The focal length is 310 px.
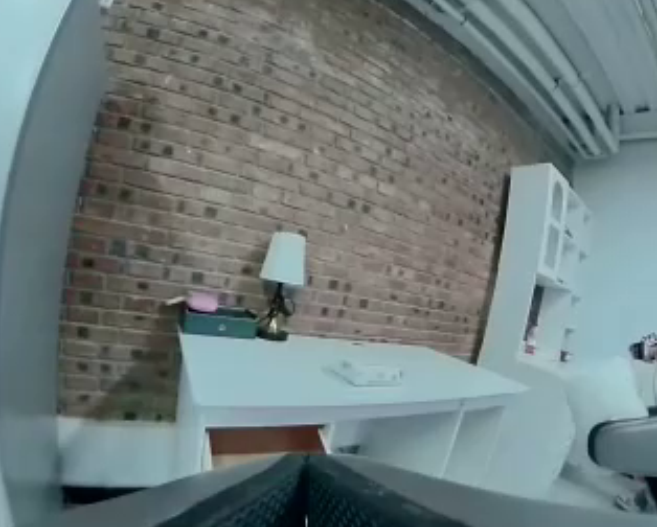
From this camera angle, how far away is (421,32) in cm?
168.2

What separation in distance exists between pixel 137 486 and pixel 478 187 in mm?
2454

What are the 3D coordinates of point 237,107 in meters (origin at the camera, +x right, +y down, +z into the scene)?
(-0.347, -0.619, 1.164)

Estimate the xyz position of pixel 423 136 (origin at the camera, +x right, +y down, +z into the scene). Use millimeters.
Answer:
(527, -707, 1692)

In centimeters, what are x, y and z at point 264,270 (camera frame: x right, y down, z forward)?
(-23.6, 2.5, 115.4)

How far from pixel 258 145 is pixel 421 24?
138.1cm

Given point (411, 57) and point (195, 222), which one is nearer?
point (195, 222)

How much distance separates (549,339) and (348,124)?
7.048 feet

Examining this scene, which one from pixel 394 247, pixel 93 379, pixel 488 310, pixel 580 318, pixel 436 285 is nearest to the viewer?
pixel 93 379

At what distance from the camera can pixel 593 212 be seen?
266.1cm

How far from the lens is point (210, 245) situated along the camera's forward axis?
3.720 ft

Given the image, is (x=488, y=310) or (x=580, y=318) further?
(x=580, y=318)

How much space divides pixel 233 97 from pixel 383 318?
1.228 m

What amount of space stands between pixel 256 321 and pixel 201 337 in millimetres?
203

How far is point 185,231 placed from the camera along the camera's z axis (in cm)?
108.4

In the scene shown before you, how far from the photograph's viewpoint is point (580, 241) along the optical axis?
226.8 cm

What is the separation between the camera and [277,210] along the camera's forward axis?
1267 mm

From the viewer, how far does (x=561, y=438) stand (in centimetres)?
152.8

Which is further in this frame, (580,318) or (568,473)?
(580,318)

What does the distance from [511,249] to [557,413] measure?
107.0 centimetres

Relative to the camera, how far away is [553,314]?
2.200 metres

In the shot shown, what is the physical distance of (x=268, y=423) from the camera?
0.645 meters

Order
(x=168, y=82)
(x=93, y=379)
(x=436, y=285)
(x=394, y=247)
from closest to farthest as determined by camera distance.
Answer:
(x=93, y=379)
(x=168, y=82)
(x=394, y=247)
(x=436, y=285)
